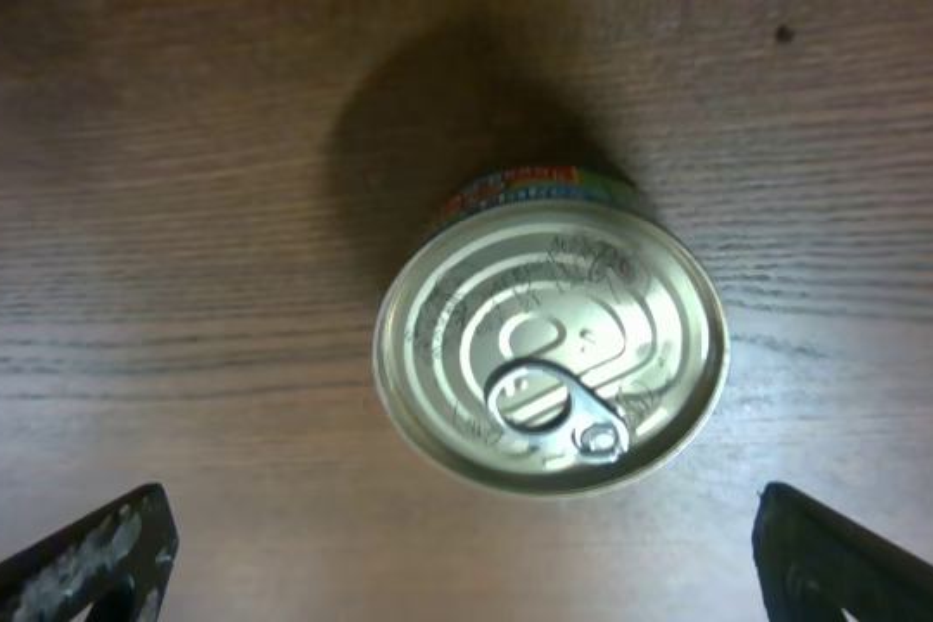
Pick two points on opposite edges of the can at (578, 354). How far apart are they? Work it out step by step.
Real size: about 7.4 cm
Edge pixels: (418, 250), (696, 431)
Size in the image = sqrt((696 - 418)^2 + (431 - 250)^2) = 332 px
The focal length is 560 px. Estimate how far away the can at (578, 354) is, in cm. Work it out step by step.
Distance = focal length * real size / size in the image = 560 * 7.4 / 332 = 12.5 cm
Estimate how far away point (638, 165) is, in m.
0.133
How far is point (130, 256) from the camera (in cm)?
15.3
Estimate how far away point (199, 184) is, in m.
0.142
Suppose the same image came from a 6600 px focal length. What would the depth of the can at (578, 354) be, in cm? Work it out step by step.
Distance = focal length * real size / size in the image = 6600 * 7.4 / 332 = 147.1 cm
